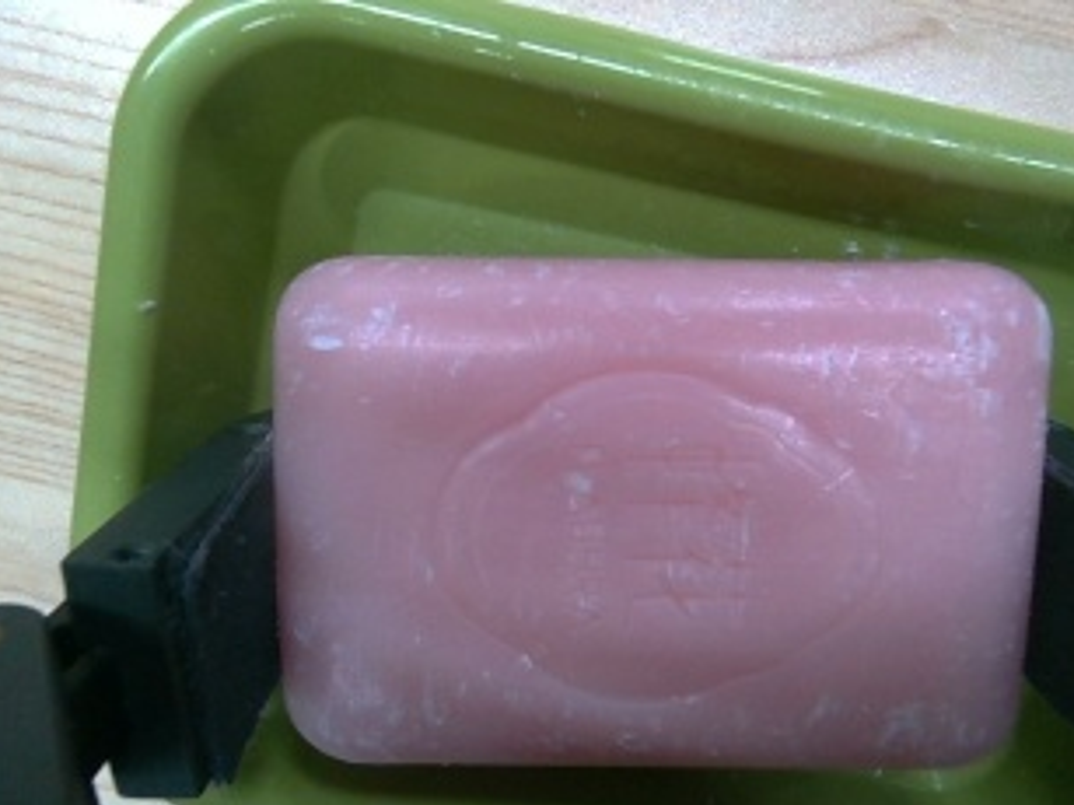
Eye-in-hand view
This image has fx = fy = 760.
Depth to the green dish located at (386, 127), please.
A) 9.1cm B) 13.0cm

A

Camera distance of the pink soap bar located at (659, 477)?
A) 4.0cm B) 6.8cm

B

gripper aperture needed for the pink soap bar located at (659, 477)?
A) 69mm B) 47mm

B

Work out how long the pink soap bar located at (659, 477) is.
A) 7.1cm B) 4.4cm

A

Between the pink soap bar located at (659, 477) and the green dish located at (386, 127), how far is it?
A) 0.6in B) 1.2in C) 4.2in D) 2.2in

D

